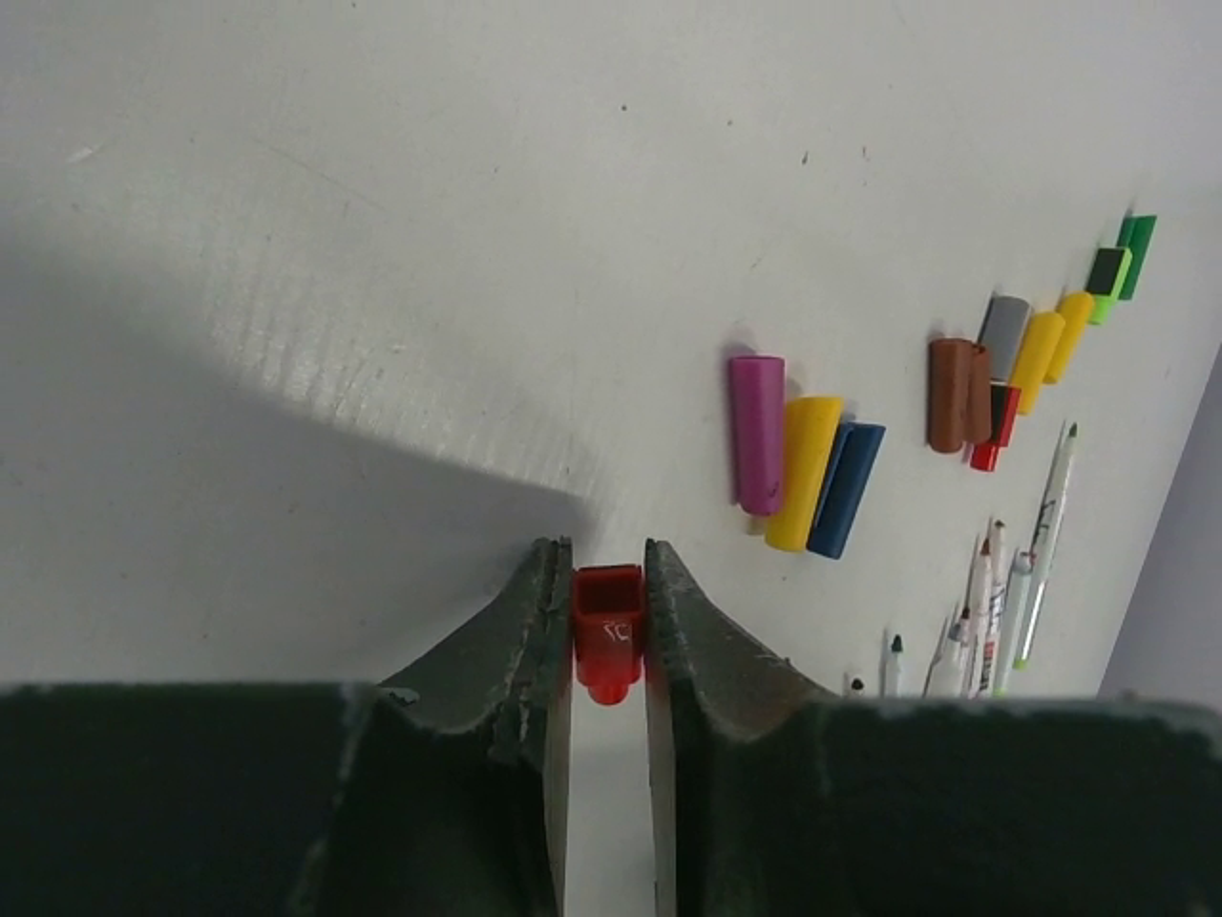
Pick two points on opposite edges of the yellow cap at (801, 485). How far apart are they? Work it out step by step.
True span ≈ 4.0 cm
Edge pixels: (791, 551), (815, 398)
Apparent span = √((815 − 791)² + (551 − 398)²) = 155 px
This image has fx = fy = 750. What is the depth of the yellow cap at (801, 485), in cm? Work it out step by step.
Depth = focal length × true span / apparent span = 750 × 4.0 / 155 = 19.4 cm
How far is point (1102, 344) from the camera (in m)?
0.388
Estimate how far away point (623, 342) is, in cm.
15.2
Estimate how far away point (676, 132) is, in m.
0.148
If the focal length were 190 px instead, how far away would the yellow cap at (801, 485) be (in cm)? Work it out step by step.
Depth = focal length × true span / apparent span = 190 × 4.0 / 155 = 4.9 cm
